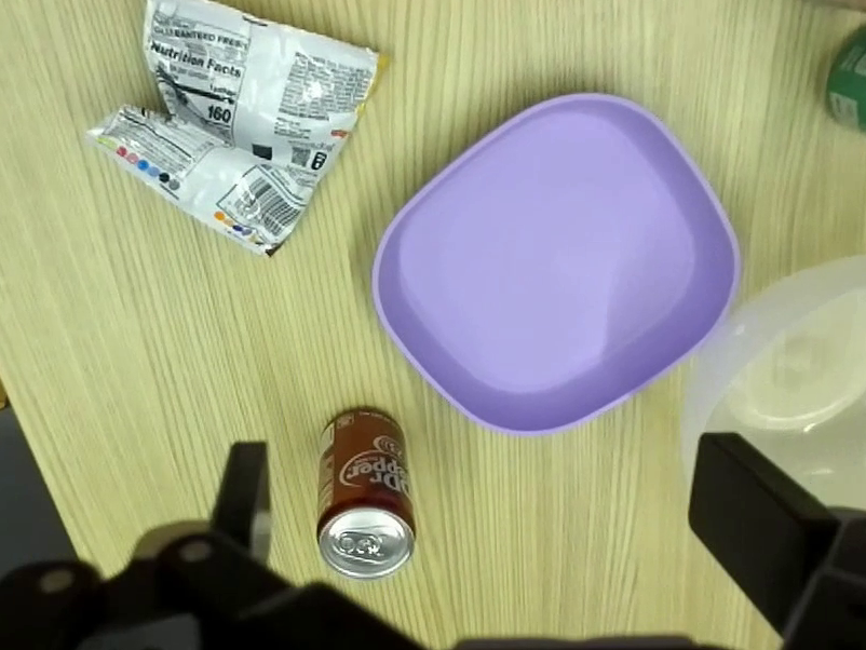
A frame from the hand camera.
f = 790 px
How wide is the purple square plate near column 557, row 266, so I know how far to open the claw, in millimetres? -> 186 millimetres
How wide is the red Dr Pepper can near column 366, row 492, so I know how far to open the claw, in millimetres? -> 51 millimetres
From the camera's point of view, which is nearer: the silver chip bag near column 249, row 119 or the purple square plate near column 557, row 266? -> The silver chip bag
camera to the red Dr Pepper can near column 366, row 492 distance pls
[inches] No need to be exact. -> 17 inches
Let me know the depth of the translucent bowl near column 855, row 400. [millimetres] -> 514 millimetres
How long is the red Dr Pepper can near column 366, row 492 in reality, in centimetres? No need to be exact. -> 11 centimetres
